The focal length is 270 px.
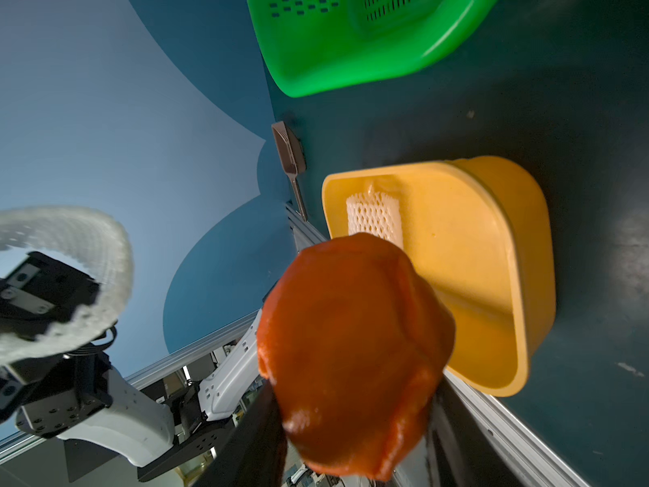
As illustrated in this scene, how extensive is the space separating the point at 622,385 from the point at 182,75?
0.730 meters

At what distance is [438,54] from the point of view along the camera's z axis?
107 mm

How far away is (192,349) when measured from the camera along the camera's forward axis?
80.4 cm

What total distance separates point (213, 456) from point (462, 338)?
0.726 ft

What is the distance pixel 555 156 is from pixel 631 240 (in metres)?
0.060

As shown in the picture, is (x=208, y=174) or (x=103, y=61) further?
(x=208, y=174)

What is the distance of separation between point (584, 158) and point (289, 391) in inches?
7.67

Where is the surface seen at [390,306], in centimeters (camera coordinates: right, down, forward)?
(1.9, 1.6, 7.6)

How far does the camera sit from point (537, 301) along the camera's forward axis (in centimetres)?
16.2

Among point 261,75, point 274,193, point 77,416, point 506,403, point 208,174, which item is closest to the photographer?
point 506,403

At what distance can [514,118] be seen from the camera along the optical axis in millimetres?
170

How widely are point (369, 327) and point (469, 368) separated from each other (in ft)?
0.593

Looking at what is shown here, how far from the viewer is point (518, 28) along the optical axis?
0.151 m

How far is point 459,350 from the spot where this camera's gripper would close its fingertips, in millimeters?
170

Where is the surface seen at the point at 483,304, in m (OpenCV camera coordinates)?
(0.148, 0.053, 0.244)

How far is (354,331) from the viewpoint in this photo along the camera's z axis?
75 mm

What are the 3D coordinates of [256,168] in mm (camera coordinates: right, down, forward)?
(-167, -176, 690)

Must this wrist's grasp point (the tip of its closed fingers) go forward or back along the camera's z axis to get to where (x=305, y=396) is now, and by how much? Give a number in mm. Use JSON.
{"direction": "back", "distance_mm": 24}

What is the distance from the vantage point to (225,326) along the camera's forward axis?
2.740 ft

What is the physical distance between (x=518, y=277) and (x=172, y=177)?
669 mm

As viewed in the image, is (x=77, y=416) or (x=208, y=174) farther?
(x=208, y=174)

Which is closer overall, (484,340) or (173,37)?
(484,340)

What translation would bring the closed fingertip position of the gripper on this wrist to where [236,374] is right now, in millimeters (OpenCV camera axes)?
(-151, 153, 377)

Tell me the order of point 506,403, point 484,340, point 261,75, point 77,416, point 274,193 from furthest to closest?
point 274,193 > point 261,75 > point 77,416 > point 506,403 > point 484,340

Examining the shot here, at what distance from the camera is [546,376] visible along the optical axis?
217 millimetres

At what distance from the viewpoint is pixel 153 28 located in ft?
1.655

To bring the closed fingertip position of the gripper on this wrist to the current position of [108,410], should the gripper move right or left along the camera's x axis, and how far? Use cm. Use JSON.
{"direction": "left", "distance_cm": 28.1}
